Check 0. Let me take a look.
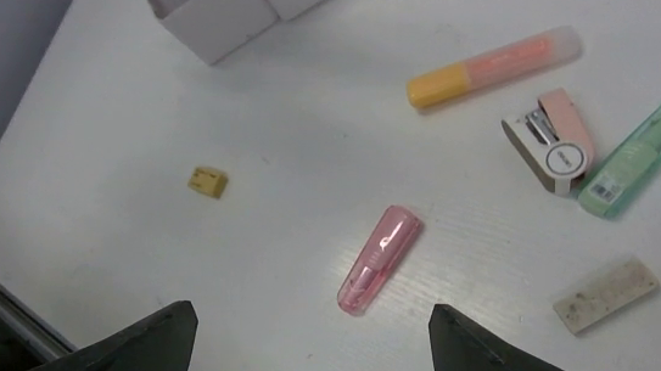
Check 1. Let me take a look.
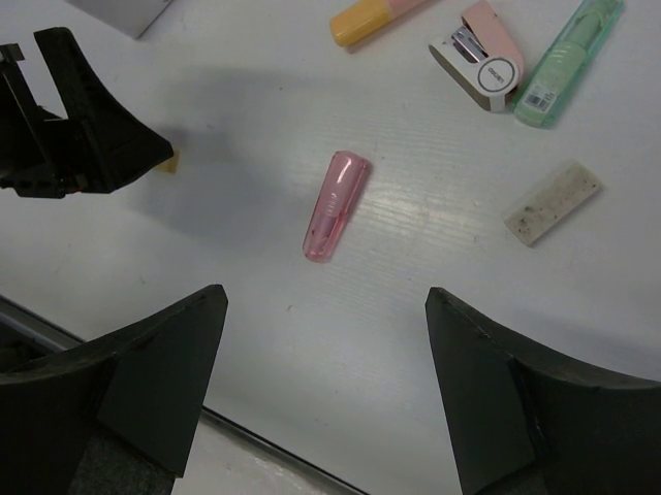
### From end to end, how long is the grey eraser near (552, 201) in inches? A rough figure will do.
2

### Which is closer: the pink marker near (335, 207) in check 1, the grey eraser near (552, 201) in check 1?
grey eraser

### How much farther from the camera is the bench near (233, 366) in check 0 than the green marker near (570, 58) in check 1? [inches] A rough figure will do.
6

